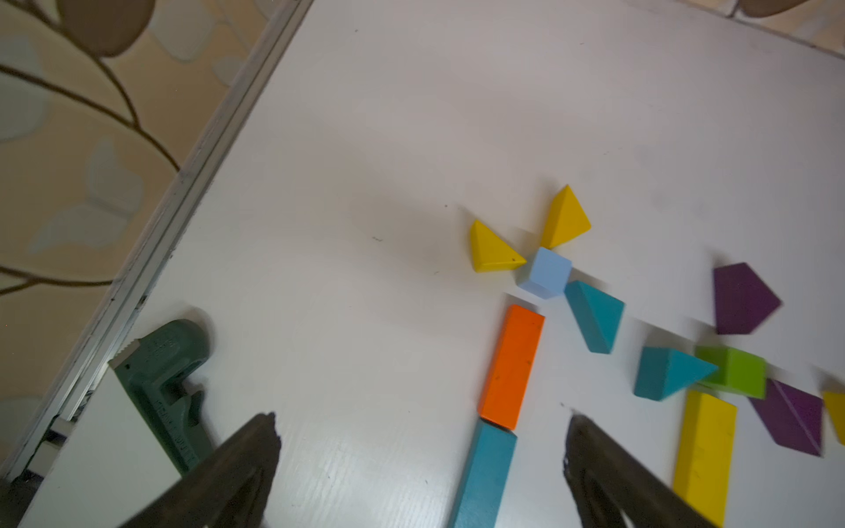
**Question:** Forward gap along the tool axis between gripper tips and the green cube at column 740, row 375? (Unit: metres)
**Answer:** Roughly 0.104 metres.

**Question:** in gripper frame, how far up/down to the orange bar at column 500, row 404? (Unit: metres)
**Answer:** Shift 0.110 metres down.

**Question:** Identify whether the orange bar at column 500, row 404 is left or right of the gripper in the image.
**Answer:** Right.

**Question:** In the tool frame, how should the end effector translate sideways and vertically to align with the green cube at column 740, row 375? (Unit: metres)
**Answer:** It's 0.248 metres to the right and 0.088 metres down.

